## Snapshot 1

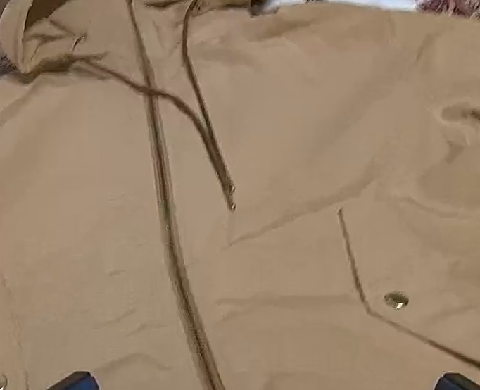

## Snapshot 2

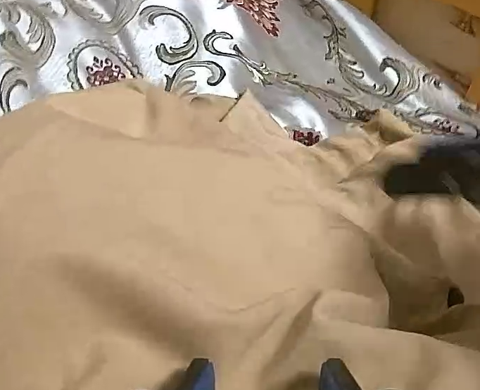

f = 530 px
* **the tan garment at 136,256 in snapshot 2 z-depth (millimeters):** 169
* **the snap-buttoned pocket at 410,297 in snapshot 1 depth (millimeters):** 307
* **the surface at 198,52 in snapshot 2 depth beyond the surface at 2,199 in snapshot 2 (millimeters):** 249
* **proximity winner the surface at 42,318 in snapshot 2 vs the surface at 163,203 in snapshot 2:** surface at 42,318 in snapshot 2
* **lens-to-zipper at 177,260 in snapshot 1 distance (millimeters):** 343
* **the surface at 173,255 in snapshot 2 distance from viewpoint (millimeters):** 173
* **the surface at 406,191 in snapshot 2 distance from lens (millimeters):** 184
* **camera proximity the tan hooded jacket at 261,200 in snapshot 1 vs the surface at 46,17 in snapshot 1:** tan hooded jacket at 261,200 in snapshot 1
